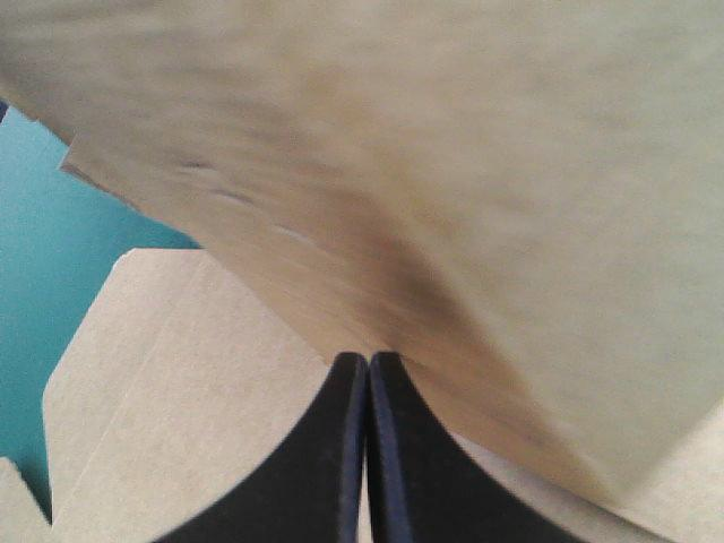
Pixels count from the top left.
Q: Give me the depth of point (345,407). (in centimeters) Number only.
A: 9.3
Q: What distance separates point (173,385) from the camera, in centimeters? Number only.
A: 31.1
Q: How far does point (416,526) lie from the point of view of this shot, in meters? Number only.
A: 0.062
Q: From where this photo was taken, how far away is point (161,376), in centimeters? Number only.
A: 32.0
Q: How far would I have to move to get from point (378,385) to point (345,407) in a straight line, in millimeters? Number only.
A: 10
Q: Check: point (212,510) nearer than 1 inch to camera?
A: No
